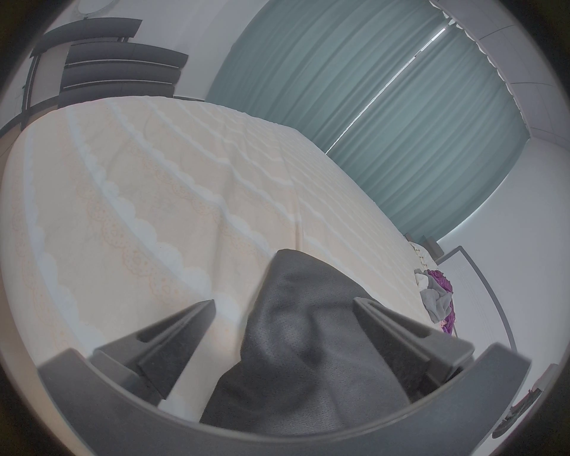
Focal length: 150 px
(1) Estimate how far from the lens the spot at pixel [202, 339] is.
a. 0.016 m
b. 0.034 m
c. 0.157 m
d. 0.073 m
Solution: d. 0.073 m
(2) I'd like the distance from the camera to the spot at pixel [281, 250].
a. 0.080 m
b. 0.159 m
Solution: b. 0.159 m
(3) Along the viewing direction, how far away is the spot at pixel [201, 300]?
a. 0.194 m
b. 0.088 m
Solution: b. 0.088 m
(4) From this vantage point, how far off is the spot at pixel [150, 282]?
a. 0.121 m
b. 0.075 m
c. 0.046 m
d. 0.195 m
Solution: b. 0.075 m
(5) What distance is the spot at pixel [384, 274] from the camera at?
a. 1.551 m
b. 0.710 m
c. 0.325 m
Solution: c. 0.325 m
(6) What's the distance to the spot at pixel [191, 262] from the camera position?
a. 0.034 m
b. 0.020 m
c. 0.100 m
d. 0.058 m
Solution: c. 0.100 m
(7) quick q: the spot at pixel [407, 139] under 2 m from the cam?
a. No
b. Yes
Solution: b. Yes
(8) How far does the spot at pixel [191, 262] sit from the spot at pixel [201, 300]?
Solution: 0.028 m
